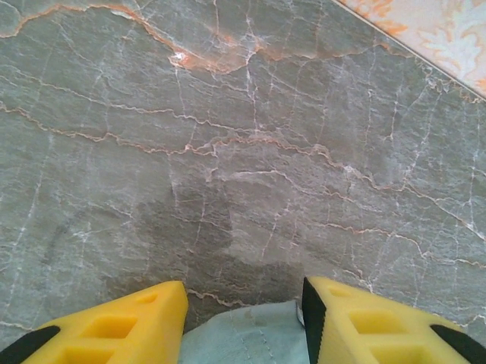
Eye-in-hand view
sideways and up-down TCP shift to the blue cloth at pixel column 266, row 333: Right: 1 cm, down: 1 cm.
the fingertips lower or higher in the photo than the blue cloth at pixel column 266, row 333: Higher.
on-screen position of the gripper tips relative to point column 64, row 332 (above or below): Above.
